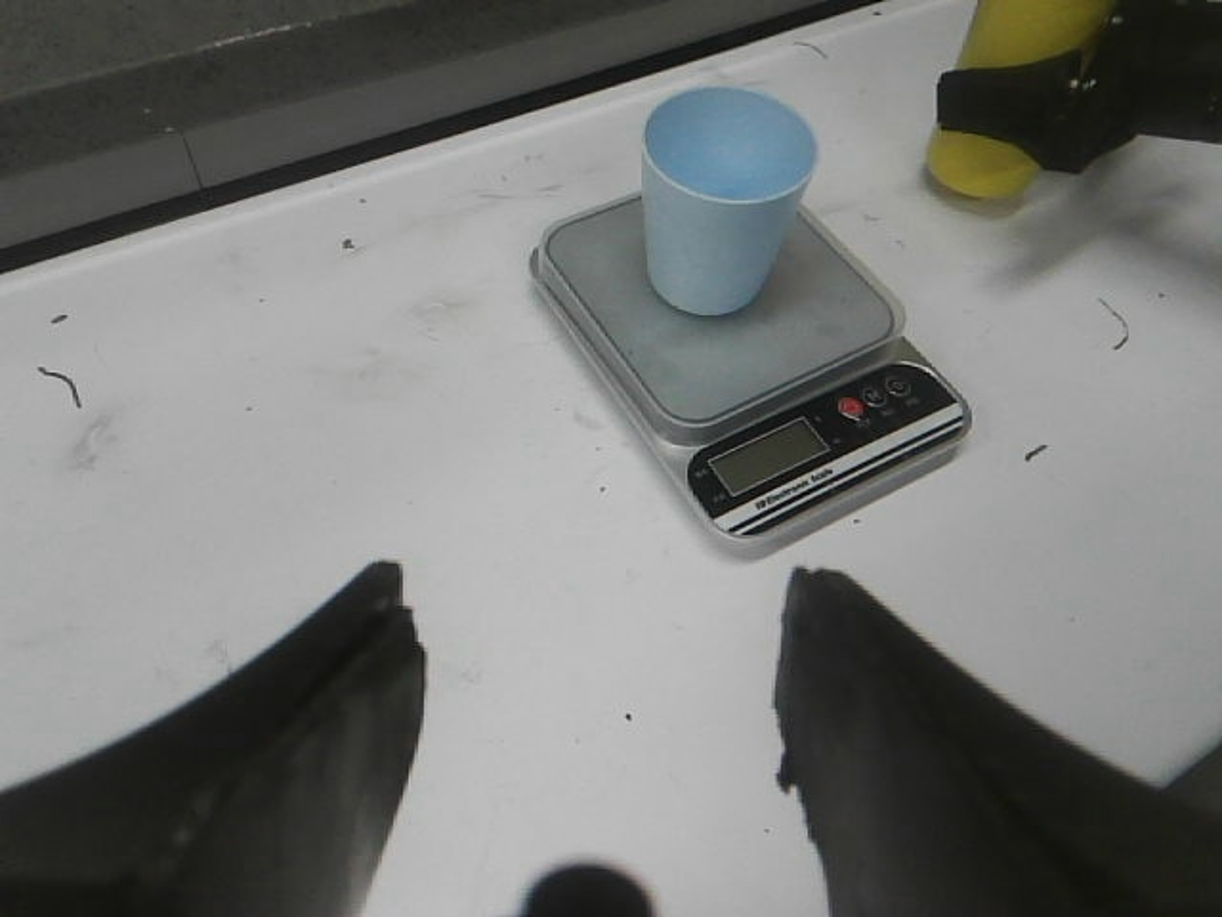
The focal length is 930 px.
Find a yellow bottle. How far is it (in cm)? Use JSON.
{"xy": [1012, 33], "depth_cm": 46.4}
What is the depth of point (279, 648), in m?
0.094
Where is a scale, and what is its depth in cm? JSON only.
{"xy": [791, 409], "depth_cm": 43.6}
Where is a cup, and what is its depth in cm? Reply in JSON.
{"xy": [728, 153], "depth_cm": 43.4}
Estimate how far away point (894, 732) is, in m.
0.088
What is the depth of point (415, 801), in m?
0.348
